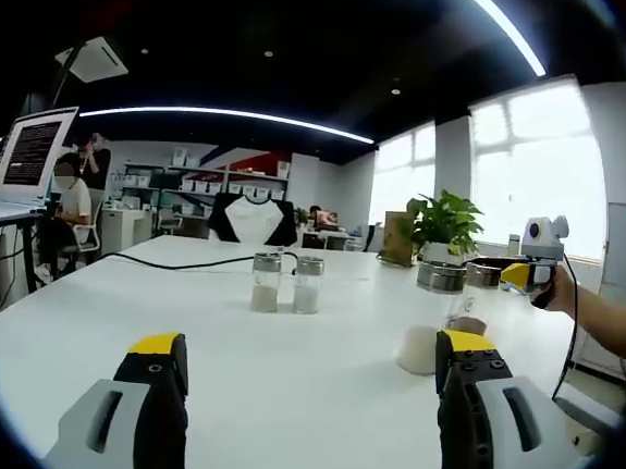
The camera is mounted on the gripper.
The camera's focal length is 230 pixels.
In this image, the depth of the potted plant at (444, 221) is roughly 84.5 centimetres.
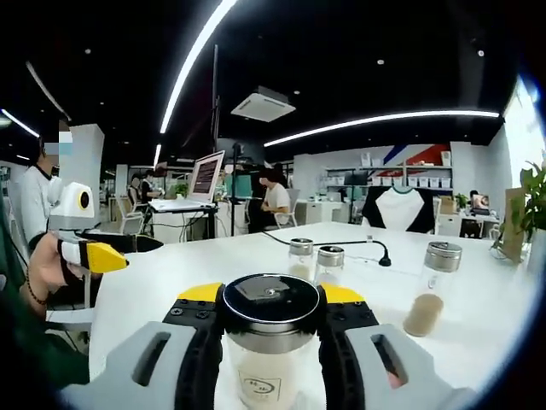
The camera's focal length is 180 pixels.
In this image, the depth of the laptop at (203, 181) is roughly 84.2 centimetres.
